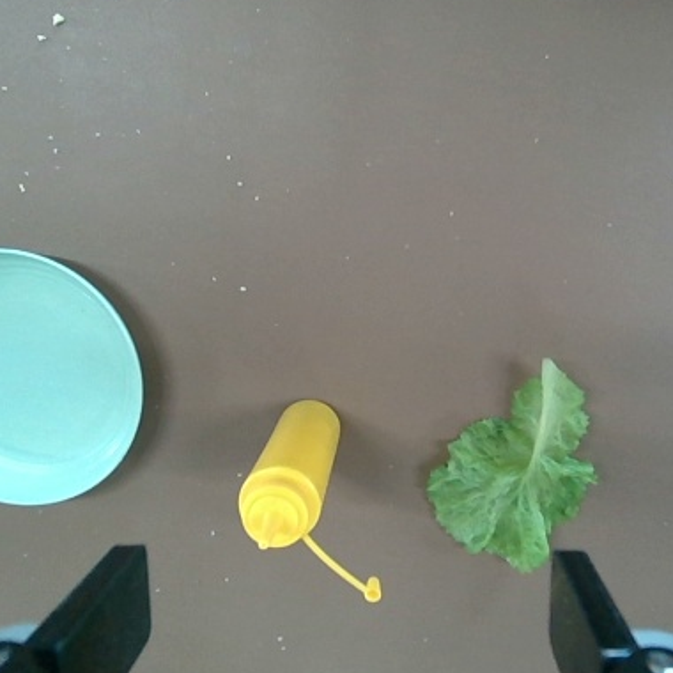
Once the image is turned upside down by a half-turn rotation, is the lettuce on the right or left of the yellow squeeze bottle at (284, 489)?
=> Left.
If the arms must not cross, with one working from the image's left and the other from its right, which object goes to the right arm, the yellow squeeze bottle at (284, 489) or the lettuce?
=> The lettuce.
